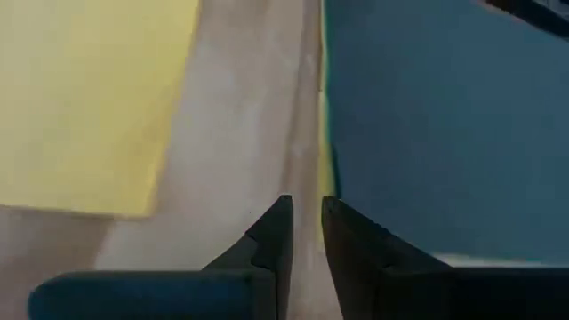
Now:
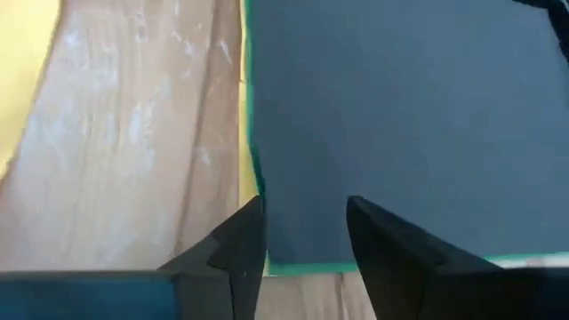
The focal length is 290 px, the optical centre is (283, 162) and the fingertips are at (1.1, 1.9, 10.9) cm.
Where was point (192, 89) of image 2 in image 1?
[287, 94]
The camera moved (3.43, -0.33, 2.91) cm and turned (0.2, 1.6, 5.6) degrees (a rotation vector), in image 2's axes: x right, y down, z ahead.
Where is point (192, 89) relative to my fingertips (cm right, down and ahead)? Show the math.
In image 1: (287, 94)
Lens distortion: small
With the camera's turn undone = (287, 94) rotated by (-0.2, -1.6, -5.6) degrees = (272, 95)
Disparity in x = 272 − 192 = 80 px
Pixels from centre = 272 − 283 = -11 px
Depth = (focal length × move right − pixels from centre × move ahead) ÷ disparity = (290 × 3.43 − (-11) × 2.91) ÷ 80 = (994.7 − (-32.01)) ÷ 80 = 1026.71 ÷ 80 = 12.8 cm
Right of the camera = (x − centre x) × depth ÷ focal length = (192 − 283) × 12.8 ÷ 290 = -4.0 cm
Down from the camera = (y − centre y) × depth ÷ focal length = (89 − 162) × 12.8 ÷ 290 = -3.2 cm
From the fingertips = (right, down, depth) − fingertips = (-4.0, -3.2, 12.8) − (1.1, 1.9, 10.9) = (-5.1, -5.1, 1.9) cm
Would the fingertips close on that exact spot? no
